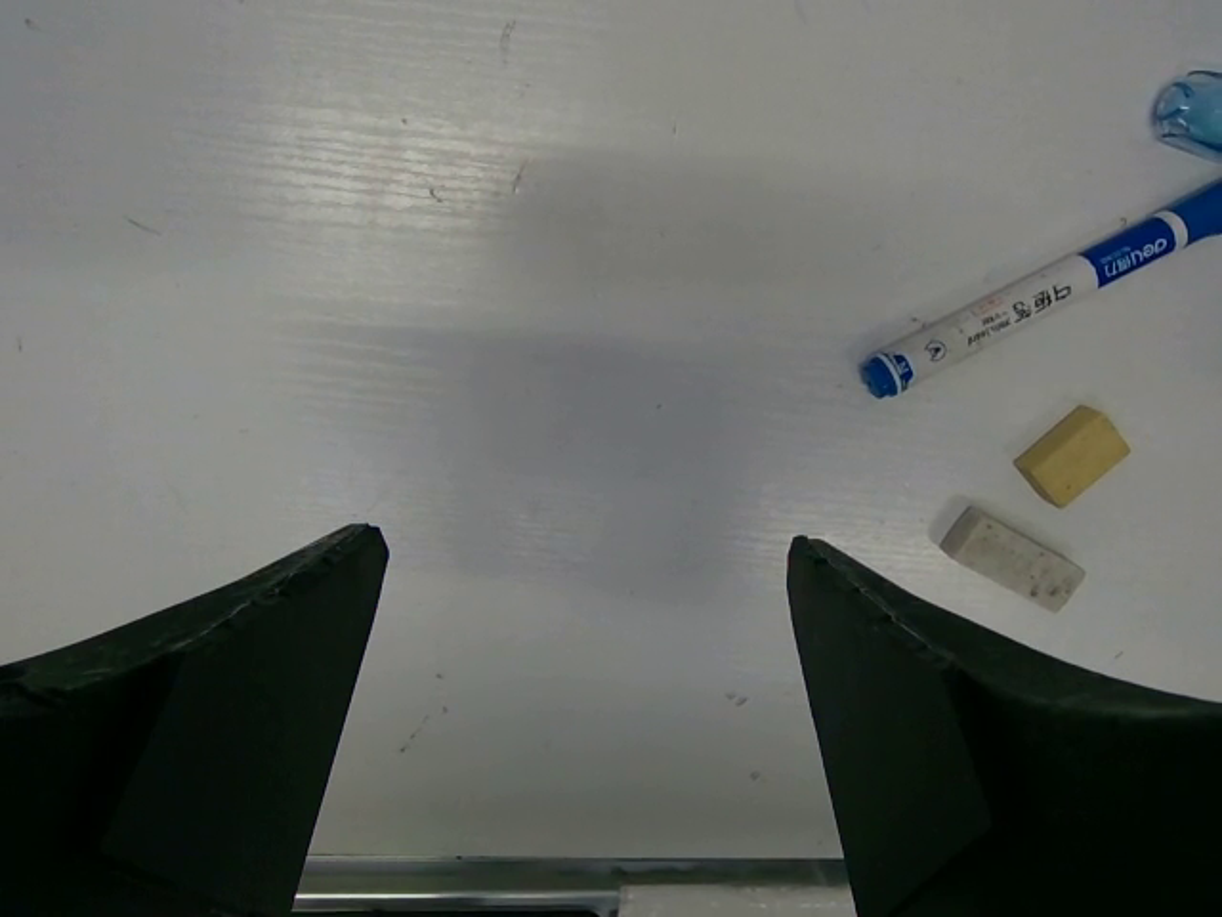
(1) I'd like to know the width of the tan eraser block at (1083, 447). I need it in mm.
Solution: 24 millimeters
(2) How far away from the viewer does the blue-white marker pen sit, in mm?
Solution: 244 millimeters
(3) How long do you think the tan eraser block at (1083, 447) is, in mm?
Solution: 34 millimeters
